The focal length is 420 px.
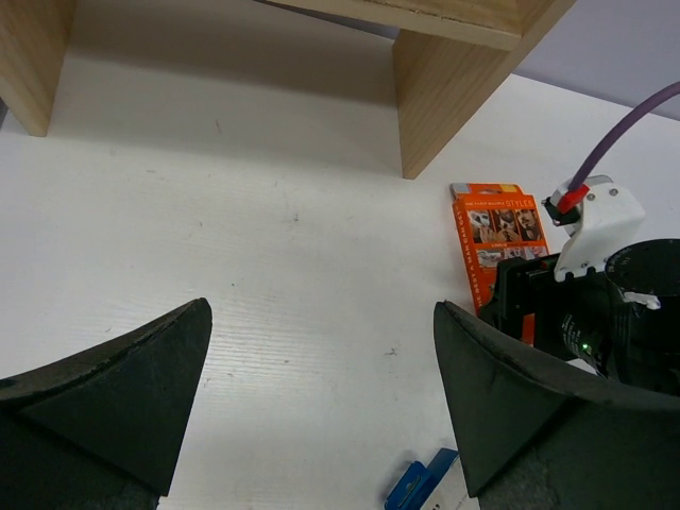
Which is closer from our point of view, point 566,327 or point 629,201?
point 629,201

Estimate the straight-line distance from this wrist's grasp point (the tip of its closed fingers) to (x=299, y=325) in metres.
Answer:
0.263

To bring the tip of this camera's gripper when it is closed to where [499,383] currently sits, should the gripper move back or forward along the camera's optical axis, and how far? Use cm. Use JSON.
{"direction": "back", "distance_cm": 5.9}

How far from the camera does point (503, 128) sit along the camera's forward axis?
1.829 feet

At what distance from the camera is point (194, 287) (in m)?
0.392

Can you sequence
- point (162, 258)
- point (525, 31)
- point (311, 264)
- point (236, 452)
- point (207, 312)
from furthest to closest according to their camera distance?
point (311, 264) > point (162, 258) > point (236, 452) > point (525, 31) > point (207, 312)

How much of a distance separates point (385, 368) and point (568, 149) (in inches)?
16.27

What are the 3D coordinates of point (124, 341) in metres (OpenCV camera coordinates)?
(-0.052, 0.020, 0.102)

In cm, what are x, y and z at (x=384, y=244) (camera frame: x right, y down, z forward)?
(5.0, -1.6, 45.7)

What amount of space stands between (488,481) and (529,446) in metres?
0.027

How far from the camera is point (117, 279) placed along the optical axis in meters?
0.376

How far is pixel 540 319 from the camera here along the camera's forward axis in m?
0.337

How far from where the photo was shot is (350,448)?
38.3cm

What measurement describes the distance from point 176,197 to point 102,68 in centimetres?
16.6

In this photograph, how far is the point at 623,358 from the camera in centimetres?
26.2

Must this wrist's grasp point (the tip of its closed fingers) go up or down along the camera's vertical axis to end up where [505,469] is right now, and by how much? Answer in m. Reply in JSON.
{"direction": "down", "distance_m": 0.027}

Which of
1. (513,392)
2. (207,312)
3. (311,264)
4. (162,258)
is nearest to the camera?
(513,392)

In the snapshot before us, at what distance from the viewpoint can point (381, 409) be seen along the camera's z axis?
401 mm

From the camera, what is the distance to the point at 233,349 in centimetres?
38.4

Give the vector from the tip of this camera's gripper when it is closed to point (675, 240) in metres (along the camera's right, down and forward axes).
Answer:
(0.199, -0.028, 0.088)

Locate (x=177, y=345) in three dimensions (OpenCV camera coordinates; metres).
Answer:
(-0.046, 0.025, 0.119)

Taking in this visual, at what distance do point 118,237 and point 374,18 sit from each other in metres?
0.291

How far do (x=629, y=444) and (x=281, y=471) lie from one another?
1.184 feet

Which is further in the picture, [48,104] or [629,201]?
[48,104]

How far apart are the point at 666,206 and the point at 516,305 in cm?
42.2

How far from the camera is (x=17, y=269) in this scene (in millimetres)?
358

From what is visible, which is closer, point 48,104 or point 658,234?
point 48,104
